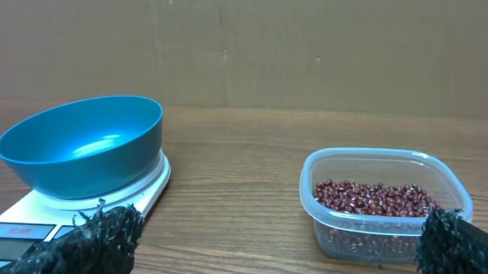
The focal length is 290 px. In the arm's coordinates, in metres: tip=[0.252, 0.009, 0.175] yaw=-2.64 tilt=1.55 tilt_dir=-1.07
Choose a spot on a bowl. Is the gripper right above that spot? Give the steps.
Bowl: at (82, 147)
Spot straight below the gripper: below the image
Gap right in the image ~ -0.278 m
Gap up in the image ~ 0.268 m
Image right, in the arm's axes = (cos(yaw), sin(yaw)) = (cos(-2.64), sin(-2.64)) = (-0.877, -0.481)
Image up, in the arm's axes = (-sin(yaw), cos(yaw)) = (0.481, -0.877)
Move = gap right * image right + gap up * image up = -0.278 * (-0.877, -0.481) + 0.268 * (0.481, -0.877) = (0.373, -0.101) m
Goal = tip + move = (0.252, 0.009) + (0.373, -0.101) = (0.625, -0.092) m
Length of the move = sqrt(0.373**2 + (-0.101)**2) = 0.386 m
Lined up (within 0.02 m)? 0.386 >= 0.02, so no
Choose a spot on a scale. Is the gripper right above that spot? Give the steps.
Scale: at (36, 222)
Spot straight below the gripper: below the image
Gap right in the image ~ -0.266 m
Gap up in the image ~ 0.158 m
Image right, in the arm's axes = (cos(yaw), sin(yaw)) = (cos(-2.64), sin(-2.64)) = (-0.877, -0.481)
Image up, in the arm's axes = (-sin(yaw), cos(yaw)) = (0.481, -0.877)
Move = gap right * image right + gap up * image up = -0.266 * (-0.877, -0.481) + 0.158 * (0.481, -0.877) = (0.309, -0.011) m
Goal = tip + move = (0.252, 0.009) + (0.309, -0.011) = (0.561, -0.002) m
Length of the move = sqrt(0.309**2 + (-0.011)**2) = 0.309 m
Lined up (within 0.02 m)? 0.309 >= 0.02, so no
